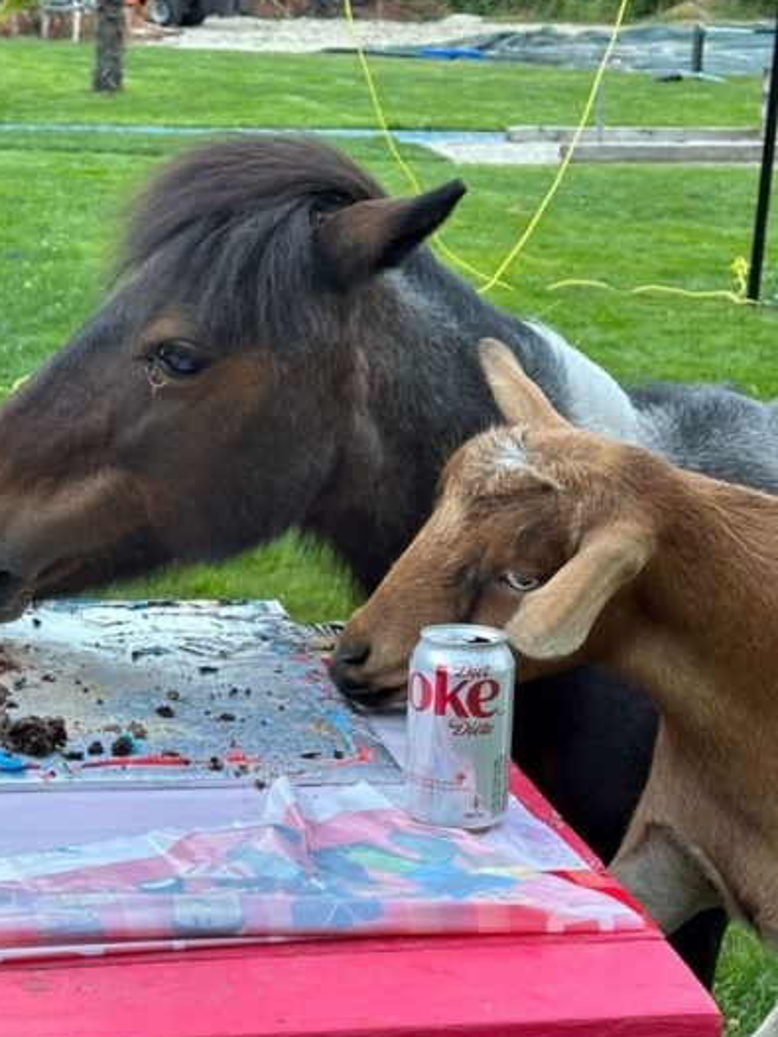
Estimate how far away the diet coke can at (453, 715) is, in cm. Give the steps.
Endpoints: (463, 623), (454, 828)
Actual size ≈ 23.8 cm
Size in the image = √((463 − 454)² + (828 − 623)²) = 205 px
Focal length ≈ 1760 px
Depth = focal length × actual size / size in the image = 1760 × 23.8 / 205 = 204.3 cm
